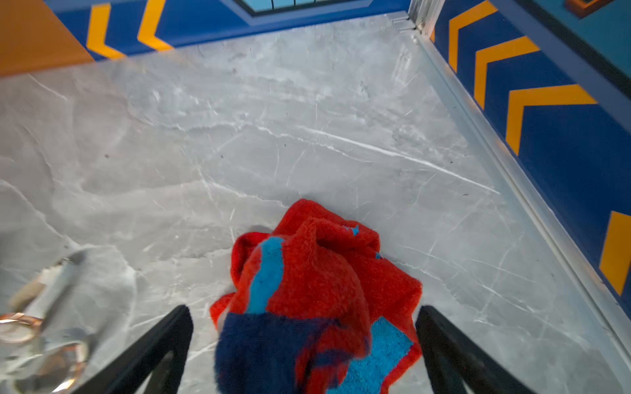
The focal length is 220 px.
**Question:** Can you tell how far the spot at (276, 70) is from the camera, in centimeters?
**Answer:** 32.7cm, roughly.

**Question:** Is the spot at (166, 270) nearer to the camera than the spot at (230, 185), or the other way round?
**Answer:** The spot at (166, 270) is nearer the lens.

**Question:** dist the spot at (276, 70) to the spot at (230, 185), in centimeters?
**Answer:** Close to 18.5cm.

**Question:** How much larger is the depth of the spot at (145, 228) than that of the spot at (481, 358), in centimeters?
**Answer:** Something like 16.2cm.

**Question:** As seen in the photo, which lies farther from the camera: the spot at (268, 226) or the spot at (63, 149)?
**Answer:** The spot at (63, 149) sits farther back.

